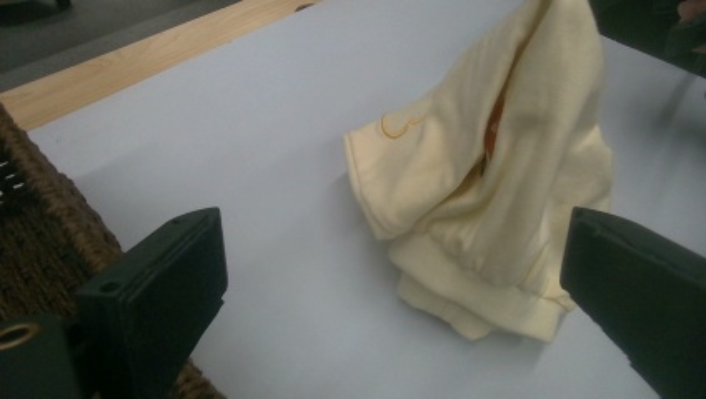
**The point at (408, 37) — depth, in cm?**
Maybe 45.4cm.

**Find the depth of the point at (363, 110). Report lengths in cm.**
The camera is 36.9cm from the point at (363, 110).

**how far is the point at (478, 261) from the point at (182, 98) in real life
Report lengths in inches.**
Looks like 12.3in.

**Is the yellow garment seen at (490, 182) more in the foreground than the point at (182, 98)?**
Yes.

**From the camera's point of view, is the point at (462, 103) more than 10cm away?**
Yes.

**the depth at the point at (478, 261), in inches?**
Depth: 7.7in.

